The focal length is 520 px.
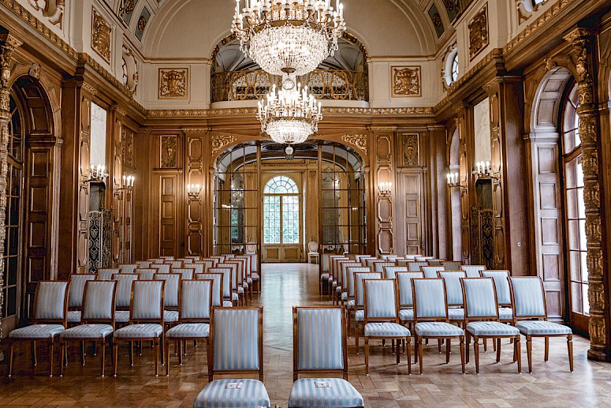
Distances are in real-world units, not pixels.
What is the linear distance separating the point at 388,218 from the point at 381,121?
7.92 ft

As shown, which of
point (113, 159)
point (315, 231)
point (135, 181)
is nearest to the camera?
point (113, 159)

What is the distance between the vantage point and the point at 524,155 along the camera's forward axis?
8352 mm

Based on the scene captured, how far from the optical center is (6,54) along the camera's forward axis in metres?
6.12

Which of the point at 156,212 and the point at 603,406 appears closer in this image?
the point at 603,406

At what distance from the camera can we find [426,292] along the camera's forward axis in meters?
5.85

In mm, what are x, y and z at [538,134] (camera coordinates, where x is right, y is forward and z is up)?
(3638, 8227, 1091)

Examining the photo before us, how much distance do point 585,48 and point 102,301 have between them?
6.36 m

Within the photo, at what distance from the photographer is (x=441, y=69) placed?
1238 cm

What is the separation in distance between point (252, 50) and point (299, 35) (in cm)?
82

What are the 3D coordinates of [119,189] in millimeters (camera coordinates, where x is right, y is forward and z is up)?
(-3878, 10604, 313)

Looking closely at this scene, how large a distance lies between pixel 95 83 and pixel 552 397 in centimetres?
815

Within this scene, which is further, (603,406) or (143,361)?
(143,361)

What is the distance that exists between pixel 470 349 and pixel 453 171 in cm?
655

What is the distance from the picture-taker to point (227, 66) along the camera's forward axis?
54.8ft

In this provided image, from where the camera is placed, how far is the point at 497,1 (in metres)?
8.84

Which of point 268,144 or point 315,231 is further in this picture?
point 315,231

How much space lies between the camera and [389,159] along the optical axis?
12.9m

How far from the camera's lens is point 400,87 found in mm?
12903

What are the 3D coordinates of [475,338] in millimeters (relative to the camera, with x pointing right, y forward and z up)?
(1746, 5446, -1390)

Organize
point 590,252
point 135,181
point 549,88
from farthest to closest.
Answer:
point 135,181 → point 549,88 → point 590,252

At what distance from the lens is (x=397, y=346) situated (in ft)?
18.9

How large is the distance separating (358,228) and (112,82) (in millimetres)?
8188
